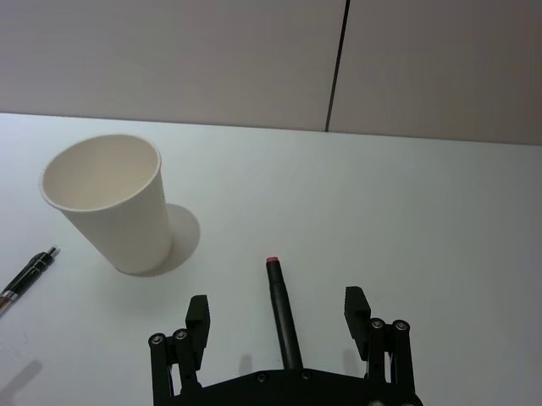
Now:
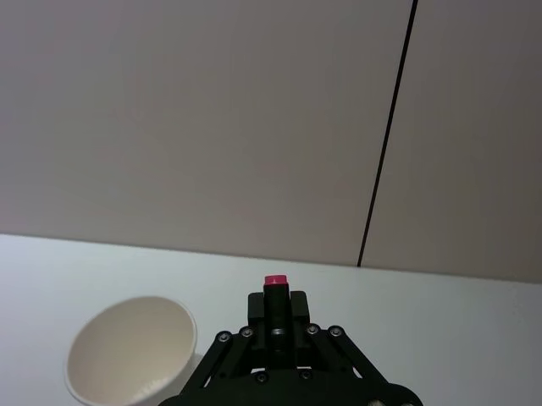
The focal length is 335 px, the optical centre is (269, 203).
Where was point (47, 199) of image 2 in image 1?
[19, 89]
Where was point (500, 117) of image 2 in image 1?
out of view
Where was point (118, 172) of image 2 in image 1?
[88, 56]
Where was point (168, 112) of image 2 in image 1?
out of view
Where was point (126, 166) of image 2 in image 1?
[94, 47]
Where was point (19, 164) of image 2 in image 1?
out of view
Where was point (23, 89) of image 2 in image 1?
out of view
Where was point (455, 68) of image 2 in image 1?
out of view
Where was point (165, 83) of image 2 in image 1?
out of view
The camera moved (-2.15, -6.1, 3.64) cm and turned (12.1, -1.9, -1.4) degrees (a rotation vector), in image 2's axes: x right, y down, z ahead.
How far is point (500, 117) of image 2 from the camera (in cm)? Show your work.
Same point in image 1: out of view, so can't triangulate
Depth by eye ≈ 31.4 cm
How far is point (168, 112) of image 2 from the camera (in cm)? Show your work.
Same point in image 1: out of view, so can't triangulate
Depth by eye ≈ 35.6 cm
